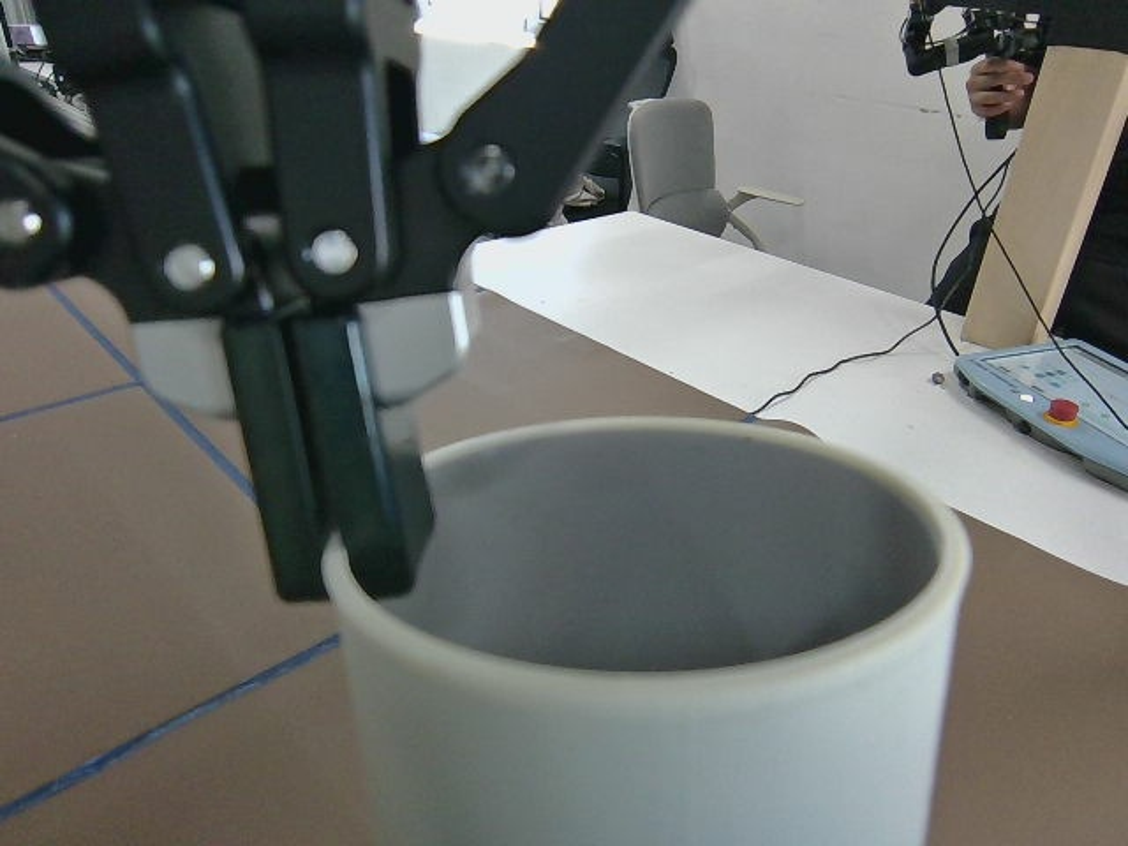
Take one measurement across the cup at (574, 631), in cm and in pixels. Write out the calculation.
Actual size ≈ 7.0 cm
Endpoints: (342, 631), (954, 631)
Apparent size = 954 - 342 = 612 px
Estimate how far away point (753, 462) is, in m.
0.141
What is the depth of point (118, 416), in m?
0.700
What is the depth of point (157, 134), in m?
0.095
